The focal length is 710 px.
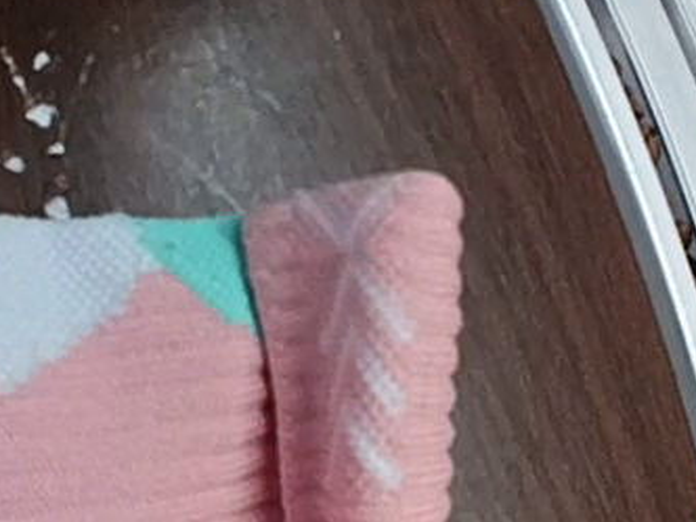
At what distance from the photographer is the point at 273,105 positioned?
112 millimetres

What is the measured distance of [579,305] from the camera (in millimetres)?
131

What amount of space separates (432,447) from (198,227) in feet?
0.139

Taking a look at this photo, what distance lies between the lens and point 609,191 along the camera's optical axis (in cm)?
14.0

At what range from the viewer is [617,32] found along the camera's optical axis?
15.2 centimetres

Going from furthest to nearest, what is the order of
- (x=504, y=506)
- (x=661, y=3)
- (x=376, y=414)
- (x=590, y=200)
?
(x=661, y=3) → (x=590, y=200) → (x=504, y=506) → (x=376, y=414)

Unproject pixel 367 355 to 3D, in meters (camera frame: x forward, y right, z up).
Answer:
(0.082, 0.002, -0.011)

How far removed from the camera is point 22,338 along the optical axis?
0.261 ft

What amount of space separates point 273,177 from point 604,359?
0.240 feet

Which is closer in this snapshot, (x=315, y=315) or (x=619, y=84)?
(x=315, y=315)

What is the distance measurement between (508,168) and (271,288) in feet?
0.193

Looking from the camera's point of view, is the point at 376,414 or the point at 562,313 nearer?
the point at 376,414

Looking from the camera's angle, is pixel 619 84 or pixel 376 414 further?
pixel 619 84

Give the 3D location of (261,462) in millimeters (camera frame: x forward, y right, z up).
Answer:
(90, -12, -27)

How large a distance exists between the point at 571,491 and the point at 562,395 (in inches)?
0.72

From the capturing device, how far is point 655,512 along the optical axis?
130 millimetres

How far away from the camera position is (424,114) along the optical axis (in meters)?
0.124

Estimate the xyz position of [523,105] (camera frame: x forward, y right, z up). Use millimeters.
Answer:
(134, 35, 31)

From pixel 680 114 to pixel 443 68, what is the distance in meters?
0.068

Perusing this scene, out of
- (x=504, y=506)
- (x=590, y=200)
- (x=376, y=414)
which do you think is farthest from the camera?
(x=590, y=200)

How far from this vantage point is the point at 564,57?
143mm

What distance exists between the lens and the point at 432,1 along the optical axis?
0.130 meters

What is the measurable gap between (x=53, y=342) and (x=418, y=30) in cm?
8.6
